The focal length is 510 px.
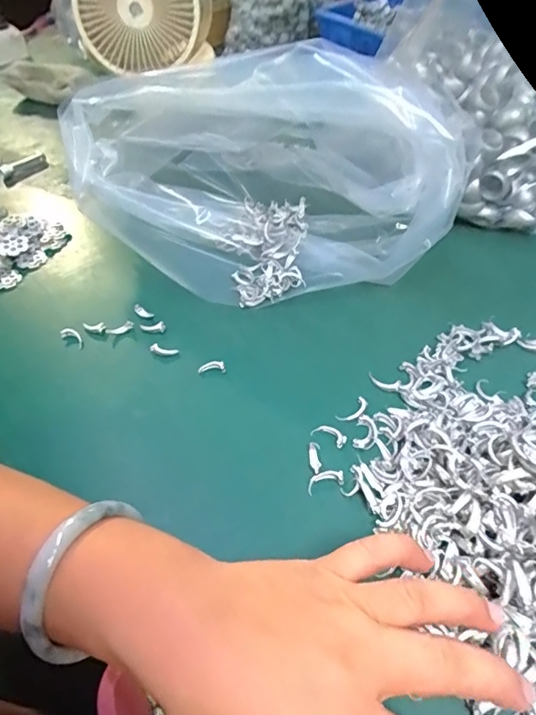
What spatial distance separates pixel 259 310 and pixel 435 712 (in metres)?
0.28

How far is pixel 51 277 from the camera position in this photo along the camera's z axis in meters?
0.44

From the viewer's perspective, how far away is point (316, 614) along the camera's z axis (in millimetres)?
202

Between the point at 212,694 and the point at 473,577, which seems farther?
the point at 473,577

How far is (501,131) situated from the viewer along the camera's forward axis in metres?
0.42

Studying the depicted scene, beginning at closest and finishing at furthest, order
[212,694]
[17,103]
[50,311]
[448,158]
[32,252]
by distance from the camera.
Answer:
[212,694], [448,158], [50,311], [32,252], [17,103]

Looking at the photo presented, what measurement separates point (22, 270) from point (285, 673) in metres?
0.39

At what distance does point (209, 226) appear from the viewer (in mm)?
464

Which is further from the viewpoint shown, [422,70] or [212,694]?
[422,70]

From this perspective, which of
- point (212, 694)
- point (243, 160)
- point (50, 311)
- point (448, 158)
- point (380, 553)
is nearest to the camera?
point (212, 694)

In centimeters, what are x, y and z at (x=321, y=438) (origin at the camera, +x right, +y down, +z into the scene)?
(3.4, 5.2, 32.3)

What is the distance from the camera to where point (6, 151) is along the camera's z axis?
0.58 m

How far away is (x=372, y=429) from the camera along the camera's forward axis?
32.4 centimetres

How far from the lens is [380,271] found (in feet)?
1.31

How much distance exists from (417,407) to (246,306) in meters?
0.16

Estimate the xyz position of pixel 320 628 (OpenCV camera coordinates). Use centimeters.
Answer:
(2.0, 10.5, 19.7)

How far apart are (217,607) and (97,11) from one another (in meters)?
0.66

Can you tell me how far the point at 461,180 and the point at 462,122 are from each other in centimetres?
12.6

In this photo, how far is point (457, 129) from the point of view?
0.44 m

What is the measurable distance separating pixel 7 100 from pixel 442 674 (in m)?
0.79

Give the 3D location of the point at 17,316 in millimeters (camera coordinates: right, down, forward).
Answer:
(-204, -34, 413)

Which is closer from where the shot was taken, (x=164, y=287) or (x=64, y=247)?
(x=164, y=287)

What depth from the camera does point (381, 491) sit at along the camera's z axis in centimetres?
29.2
